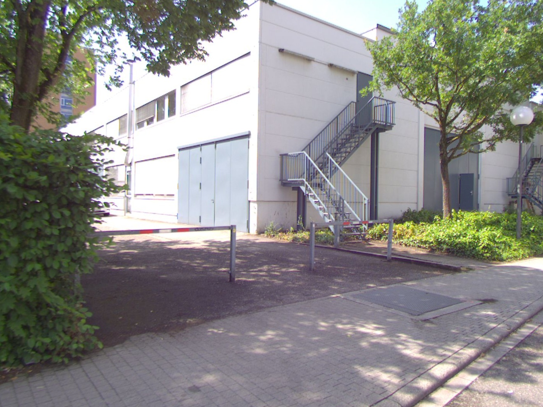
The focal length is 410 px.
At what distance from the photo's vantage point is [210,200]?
1636 centimetres

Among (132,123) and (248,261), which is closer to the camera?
(248,261)

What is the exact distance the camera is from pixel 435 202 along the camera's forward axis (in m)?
20.9

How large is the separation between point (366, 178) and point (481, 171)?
10.3 meters

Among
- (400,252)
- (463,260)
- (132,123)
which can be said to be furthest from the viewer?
(132,123)

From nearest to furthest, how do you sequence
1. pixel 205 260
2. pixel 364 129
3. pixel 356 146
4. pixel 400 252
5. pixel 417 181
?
pixel 205 260 < pixel 400 252 < pixel 356 146 < pixel 364 129 < pixel 417 181

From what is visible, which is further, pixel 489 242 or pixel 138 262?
pixel 489 242

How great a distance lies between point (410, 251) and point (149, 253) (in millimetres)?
6453

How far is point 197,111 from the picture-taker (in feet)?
56.9

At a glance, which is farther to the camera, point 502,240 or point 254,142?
point 254,142

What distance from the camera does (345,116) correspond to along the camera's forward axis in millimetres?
16430

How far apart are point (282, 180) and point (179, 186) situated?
637 centimetres

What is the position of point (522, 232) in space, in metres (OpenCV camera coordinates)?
(6.90, 0.77, 11.37)

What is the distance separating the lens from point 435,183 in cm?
2080

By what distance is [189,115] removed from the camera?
18.0 m

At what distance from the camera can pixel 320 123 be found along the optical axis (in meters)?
15.6

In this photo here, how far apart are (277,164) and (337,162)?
2125 mm

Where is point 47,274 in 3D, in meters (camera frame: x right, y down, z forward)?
(-3.72, 1.13, 6.73)

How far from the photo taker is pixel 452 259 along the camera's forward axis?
9605mm

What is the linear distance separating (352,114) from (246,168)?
535 cm

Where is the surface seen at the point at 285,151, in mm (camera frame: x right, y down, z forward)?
(477, -1799, 14565)

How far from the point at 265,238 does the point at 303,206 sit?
2.20 m

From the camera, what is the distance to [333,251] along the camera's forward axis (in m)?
10.4
